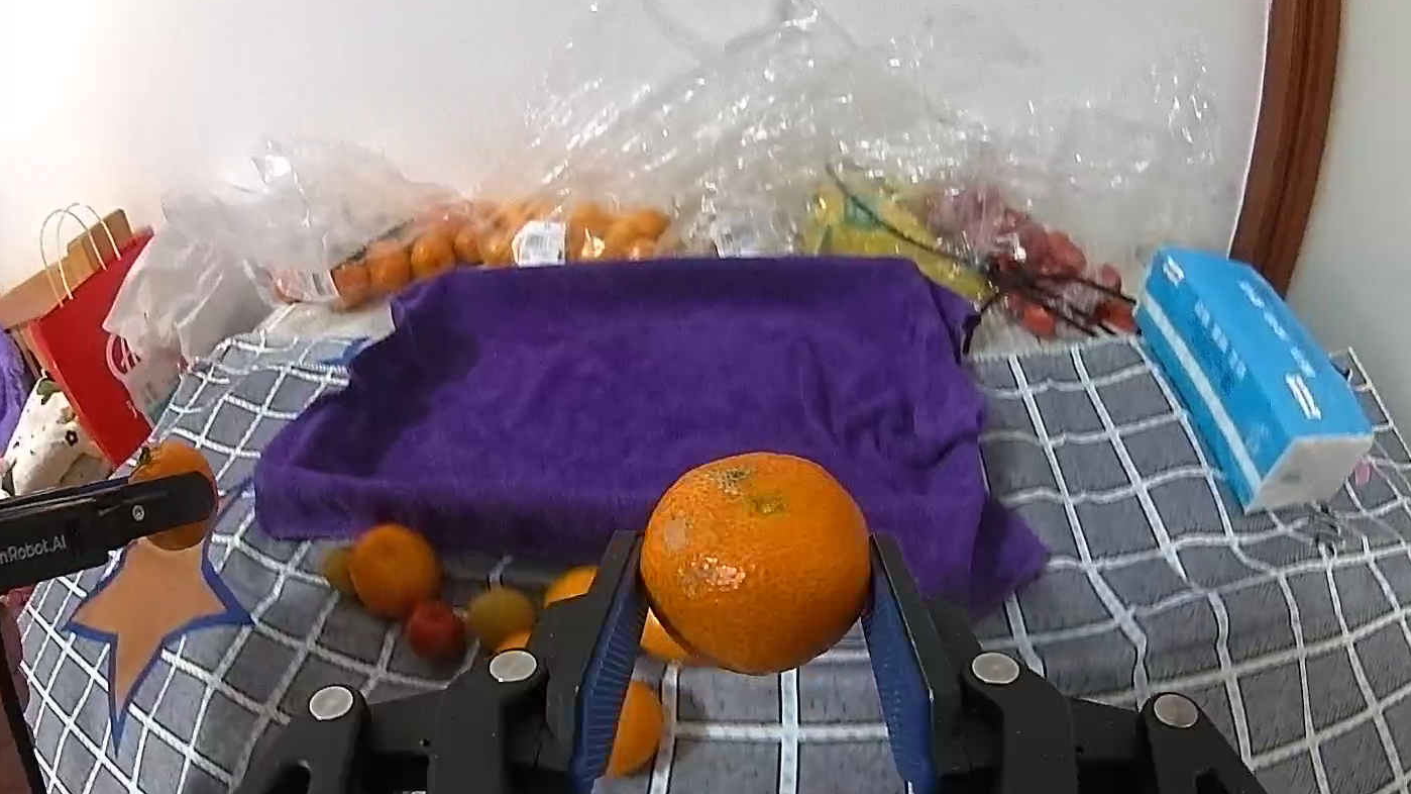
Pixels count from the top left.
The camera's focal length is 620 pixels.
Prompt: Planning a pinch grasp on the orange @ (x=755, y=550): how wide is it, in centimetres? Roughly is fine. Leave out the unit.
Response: 4

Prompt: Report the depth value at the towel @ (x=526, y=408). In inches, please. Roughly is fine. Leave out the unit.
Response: 13

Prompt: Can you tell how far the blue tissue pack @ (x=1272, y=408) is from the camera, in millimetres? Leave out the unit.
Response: 215

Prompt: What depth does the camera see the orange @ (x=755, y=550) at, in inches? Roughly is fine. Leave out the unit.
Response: 4

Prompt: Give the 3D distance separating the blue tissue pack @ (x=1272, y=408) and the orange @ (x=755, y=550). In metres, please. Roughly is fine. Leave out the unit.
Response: 0.27

